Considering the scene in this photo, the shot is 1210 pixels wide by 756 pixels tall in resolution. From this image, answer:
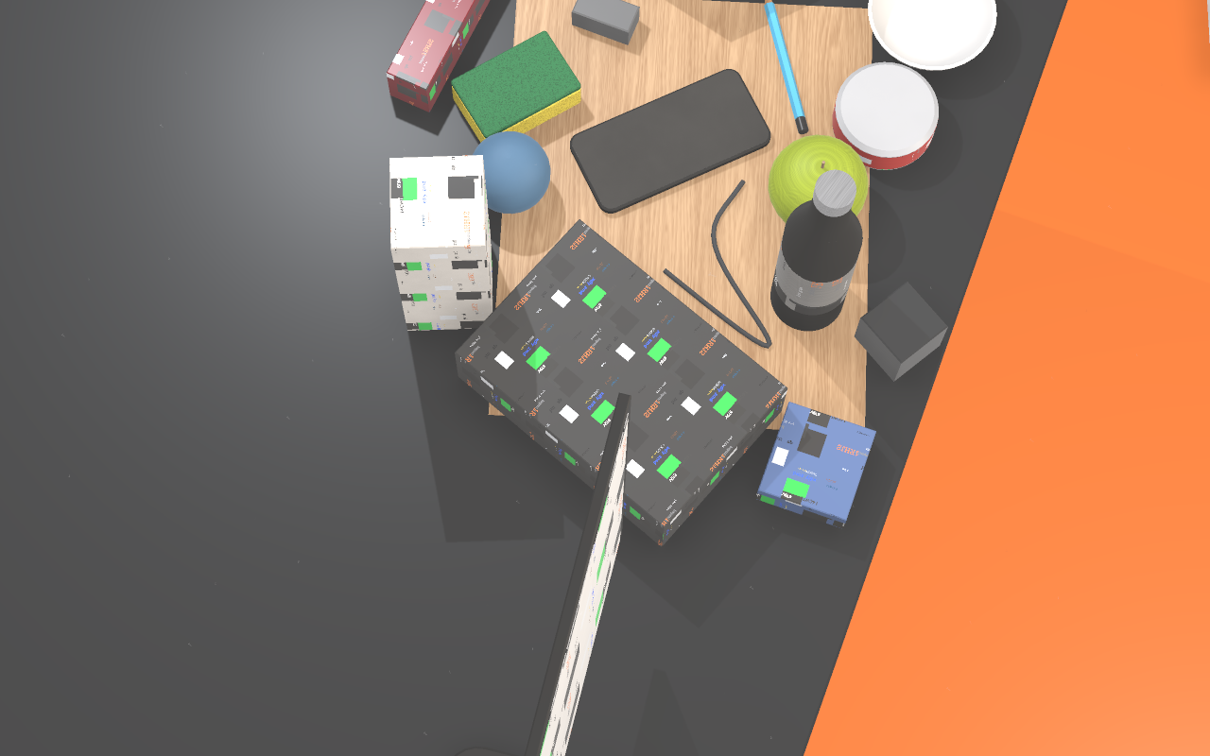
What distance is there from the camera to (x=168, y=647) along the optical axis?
188.8 cm

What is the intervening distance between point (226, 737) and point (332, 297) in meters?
0.365

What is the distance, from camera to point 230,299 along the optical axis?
1.975m

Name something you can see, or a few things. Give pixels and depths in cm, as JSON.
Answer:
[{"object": "bottle", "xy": [818, 255], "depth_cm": 182.6}, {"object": "can", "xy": [886, 114], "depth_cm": 199.3}]

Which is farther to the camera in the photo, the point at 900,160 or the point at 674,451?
the point at 900,160

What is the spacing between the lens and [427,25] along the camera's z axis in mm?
2001

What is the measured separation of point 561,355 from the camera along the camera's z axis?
189.7 centimetres

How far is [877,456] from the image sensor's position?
1941mm

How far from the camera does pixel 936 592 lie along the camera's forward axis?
2.754 metres

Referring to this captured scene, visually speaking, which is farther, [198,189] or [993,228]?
[993,228]

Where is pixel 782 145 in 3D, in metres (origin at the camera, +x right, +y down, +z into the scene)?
(0.147, -0.193, 2.021)

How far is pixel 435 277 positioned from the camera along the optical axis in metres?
1.852

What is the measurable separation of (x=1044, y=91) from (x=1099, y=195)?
0.147 m

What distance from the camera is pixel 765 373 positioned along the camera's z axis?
74.57 inches

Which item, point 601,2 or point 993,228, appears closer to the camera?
point 601,2

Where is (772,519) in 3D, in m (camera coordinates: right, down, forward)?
(0.132, 0.112, 1.924)

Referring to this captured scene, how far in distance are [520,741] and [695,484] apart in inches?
9.39

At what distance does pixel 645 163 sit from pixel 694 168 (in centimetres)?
4.1
